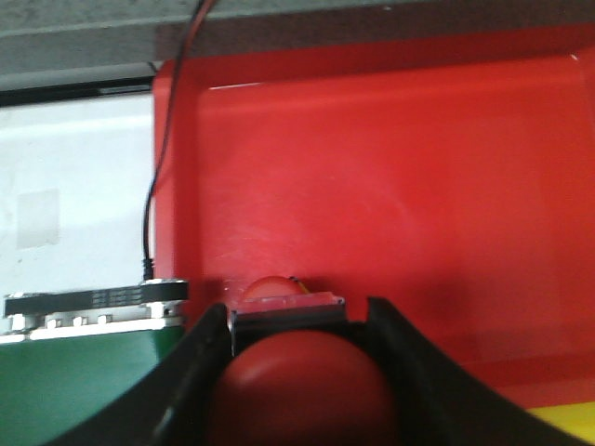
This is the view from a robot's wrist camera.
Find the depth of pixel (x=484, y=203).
It's about 0.318 meters away.

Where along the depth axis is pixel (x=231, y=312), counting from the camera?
0.110 meters or so.

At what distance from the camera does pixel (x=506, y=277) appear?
It's about 0.306 meters away.

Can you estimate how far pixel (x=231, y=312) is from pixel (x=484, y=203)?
Close to 0.256 meters.

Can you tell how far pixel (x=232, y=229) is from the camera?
Looks like 0.321 meters.

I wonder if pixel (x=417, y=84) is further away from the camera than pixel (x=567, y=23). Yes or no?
Yes

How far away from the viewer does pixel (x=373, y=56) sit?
The depth is 0.321 meters.

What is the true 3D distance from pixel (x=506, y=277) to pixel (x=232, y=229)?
Roughly 0.187 meters in a straight line.

